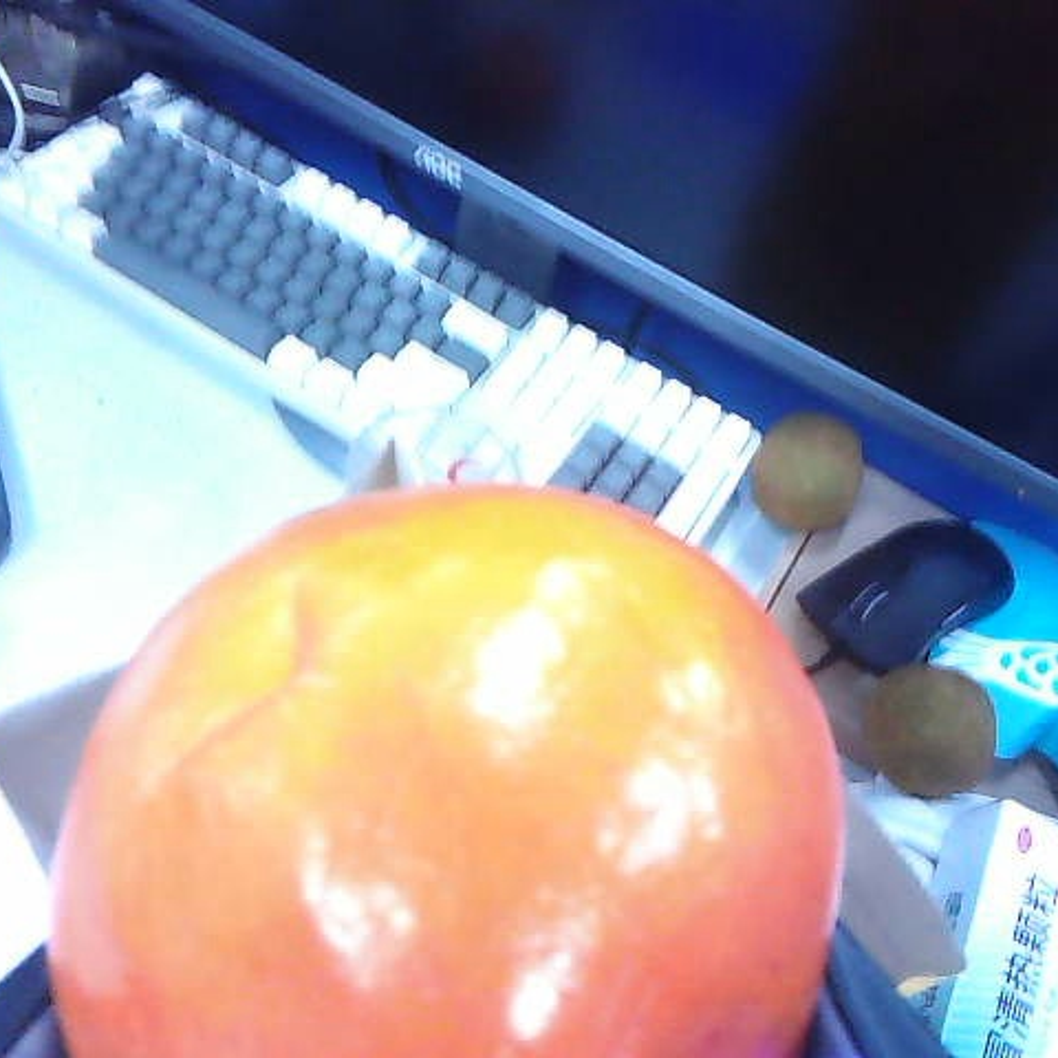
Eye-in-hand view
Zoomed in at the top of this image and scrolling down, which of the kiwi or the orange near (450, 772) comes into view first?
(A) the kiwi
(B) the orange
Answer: (A) the kiwi
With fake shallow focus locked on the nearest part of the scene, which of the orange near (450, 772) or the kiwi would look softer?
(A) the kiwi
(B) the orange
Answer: (A) the kiwi
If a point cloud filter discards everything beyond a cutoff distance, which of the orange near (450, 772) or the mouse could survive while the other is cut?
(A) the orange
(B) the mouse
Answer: (A) the orange
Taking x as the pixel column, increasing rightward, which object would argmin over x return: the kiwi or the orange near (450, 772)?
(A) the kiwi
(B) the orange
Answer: (B) the orange
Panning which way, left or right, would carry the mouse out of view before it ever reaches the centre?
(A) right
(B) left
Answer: (B) left
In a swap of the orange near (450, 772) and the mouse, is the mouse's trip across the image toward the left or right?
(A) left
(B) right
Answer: (A) left
